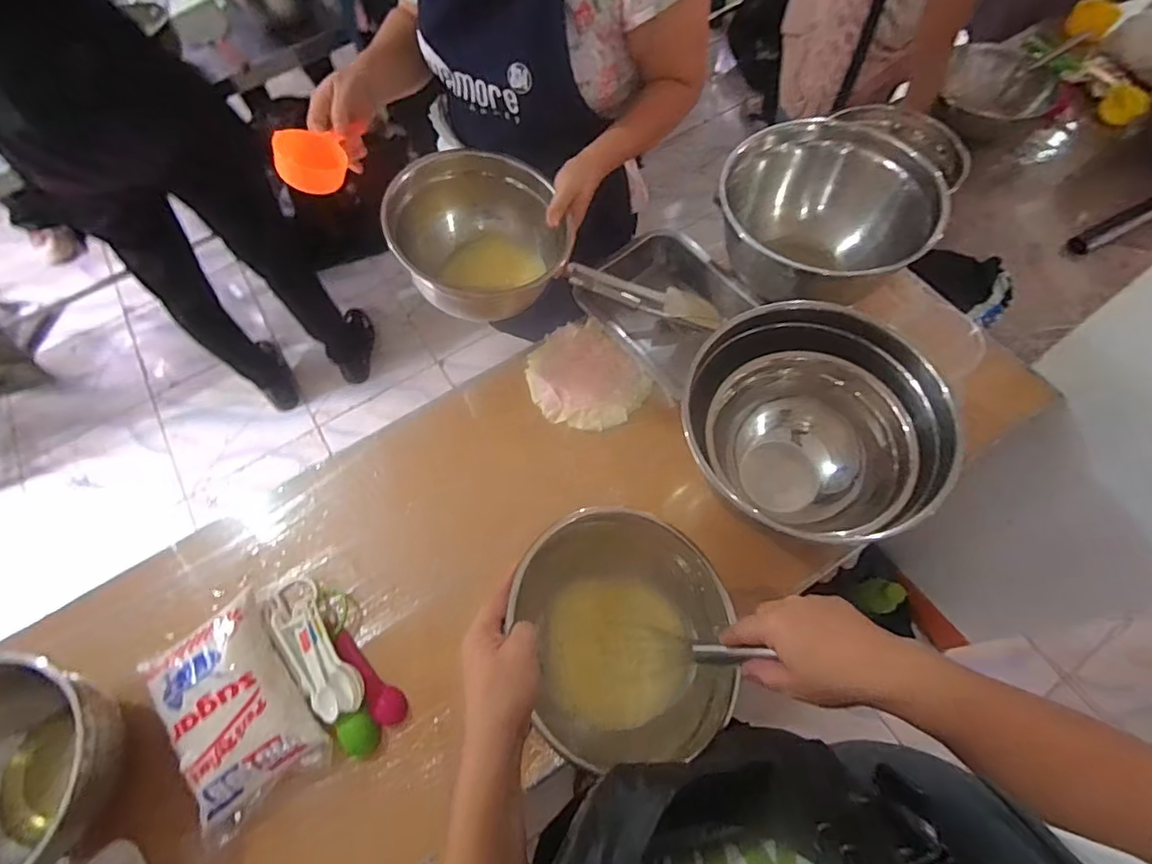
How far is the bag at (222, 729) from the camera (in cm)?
57.4
